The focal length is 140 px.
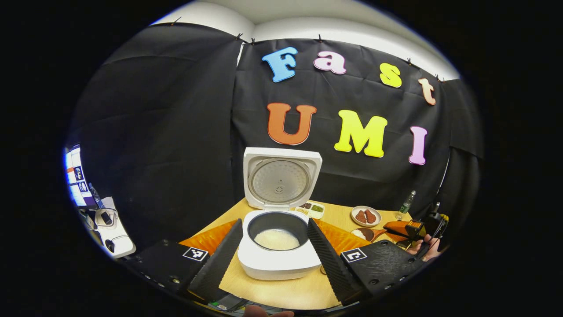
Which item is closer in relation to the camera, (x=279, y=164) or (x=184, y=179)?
(x=279, y=164)

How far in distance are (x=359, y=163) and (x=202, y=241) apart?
88.0 cm

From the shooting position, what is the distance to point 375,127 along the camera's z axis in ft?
2.29

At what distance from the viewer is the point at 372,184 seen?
2.485 ft

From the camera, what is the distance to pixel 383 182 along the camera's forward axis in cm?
72.5

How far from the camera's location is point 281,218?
44.7 cm

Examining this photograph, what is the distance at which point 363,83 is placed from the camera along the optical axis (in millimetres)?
644

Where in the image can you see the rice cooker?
(278, 257)

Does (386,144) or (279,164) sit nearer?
(279,164)

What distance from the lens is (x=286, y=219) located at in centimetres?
44.4

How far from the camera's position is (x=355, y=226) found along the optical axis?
51.0 centimetres

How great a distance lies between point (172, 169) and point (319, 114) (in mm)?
903

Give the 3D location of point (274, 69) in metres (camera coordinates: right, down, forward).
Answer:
(-0.038, -0.698, 0.761)

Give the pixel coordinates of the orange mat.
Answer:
(211, 236)

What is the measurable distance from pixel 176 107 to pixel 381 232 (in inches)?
37.72

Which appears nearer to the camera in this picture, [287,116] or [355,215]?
[355,215]

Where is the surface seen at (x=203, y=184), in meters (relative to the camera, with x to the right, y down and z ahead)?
(-0.468, 0.164, 0.753)

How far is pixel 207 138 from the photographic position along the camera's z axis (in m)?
0.74

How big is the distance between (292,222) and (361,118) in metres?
0.74
